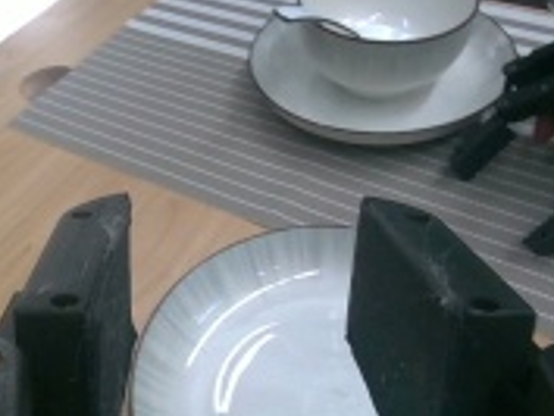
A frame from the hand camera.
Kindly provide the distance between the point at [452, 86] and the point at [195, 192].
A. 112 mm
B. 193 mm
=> B
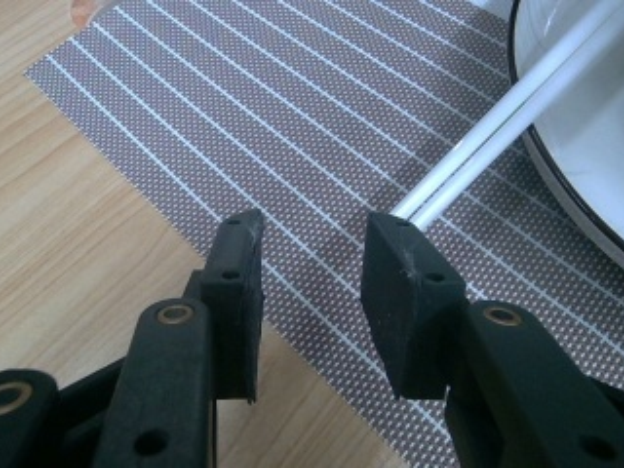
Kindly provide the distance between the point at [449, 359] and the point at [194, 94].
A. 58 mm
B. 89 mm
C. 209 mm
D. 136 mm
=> D
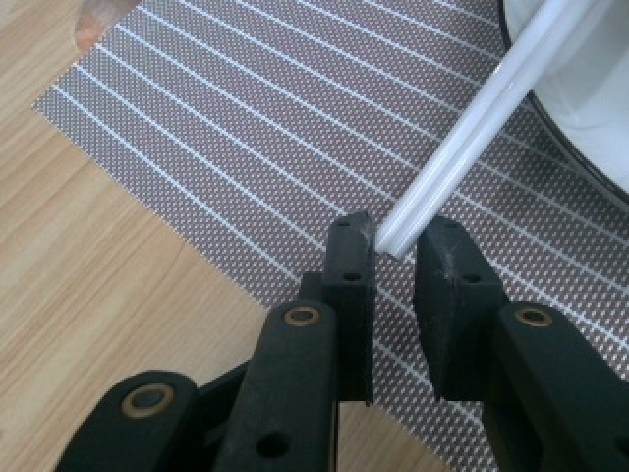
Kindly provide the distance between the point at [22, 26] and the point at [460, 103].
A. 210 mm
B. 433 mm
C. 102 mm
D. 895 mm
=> A
